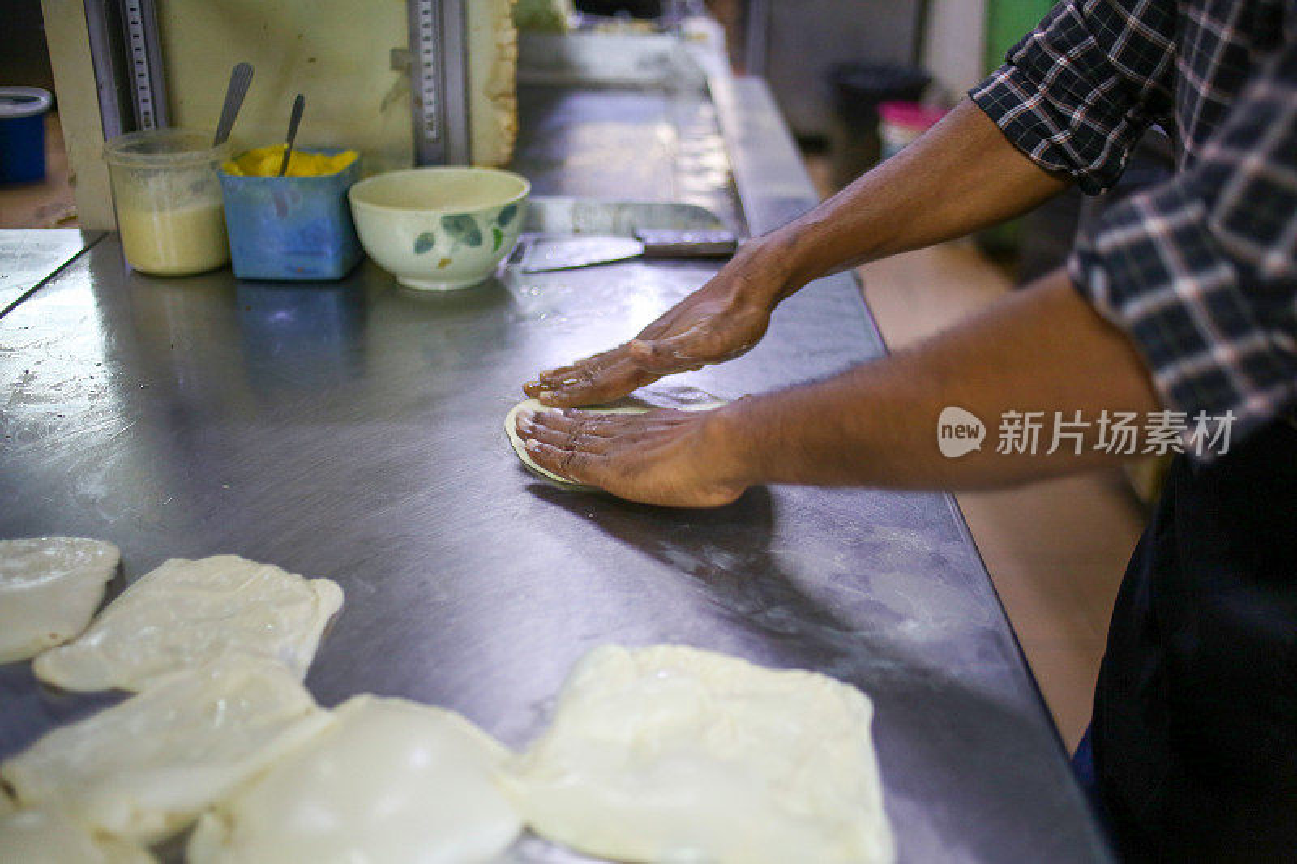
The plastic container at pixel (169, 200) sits 135cm from the camera.
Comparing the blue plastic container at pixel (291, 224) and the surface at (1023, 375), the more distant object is the blue plastic container at pixel (291, 224).
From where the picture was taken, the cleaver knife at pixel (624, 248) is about 151cm away.
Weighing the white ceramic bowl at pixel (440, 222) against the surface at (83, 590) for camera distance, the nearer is the surface at (83, 590).
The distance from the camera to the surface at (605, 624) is 95cm.
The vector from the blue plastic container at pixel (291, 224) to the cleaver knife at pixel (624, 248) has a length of 36cm.
